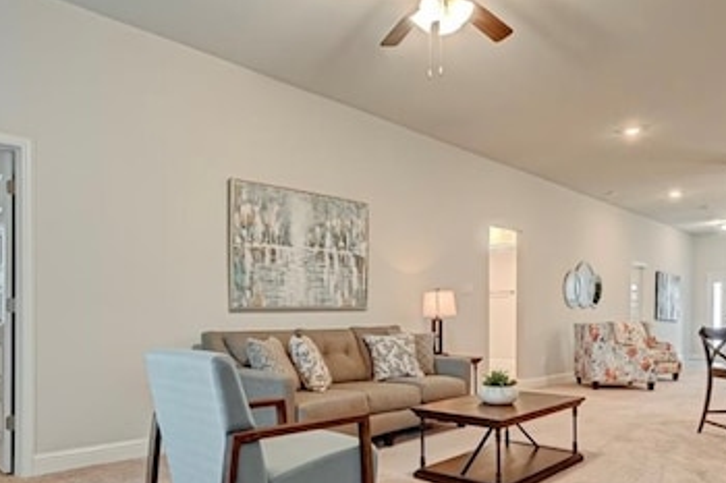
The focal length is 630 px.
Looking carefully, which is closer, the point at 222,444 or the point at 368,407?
the point at 222,444

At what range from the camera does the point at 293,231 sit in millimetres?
5120

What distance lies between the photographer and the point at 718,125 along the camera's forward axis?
19.7ft

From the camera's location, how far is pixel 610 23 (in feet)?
13.0

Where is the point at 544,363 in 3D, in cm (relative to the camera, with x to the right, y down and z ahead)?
(245, 166, 846)

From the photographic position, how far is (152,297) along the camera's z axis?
4.22 metres

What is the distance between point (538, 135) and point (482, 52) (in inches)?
89.2

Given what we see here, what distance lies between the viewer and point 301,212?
519 centimetres

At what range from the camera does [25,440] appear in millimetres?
3599

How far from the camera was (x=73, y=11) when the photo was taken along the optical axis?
397 cm

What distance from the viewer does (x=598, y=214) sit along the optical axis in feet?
32.9

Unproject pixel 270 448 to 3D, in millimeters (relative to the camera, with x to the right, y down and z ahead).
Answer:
(-367, 831, 2501)

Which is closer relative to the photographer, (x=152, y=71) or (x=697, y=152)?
(x=152, y=71)

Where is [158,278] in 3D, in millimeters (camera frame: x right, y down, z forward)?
(-1365, 258, 4262)

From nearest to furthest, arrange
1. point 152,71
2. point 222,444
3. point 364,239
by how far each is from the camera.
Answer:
1. point 222,444
2. point 152,71
3. point 364,239

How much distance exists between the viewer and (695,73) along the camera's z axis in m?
4.73

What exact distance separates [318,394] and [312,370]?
27cm

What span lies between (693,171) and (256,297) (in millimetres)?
5930

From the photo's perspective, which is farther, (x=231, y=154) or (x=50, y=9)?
(x=231, y=154)

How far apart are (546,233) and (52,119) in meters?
6.48

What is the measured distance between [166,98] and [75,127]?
0.67 m

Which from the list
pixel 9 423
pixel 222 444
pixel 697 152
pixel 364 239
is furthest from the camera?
pixel 697 152

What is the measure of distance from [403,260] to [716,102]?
9.99ft
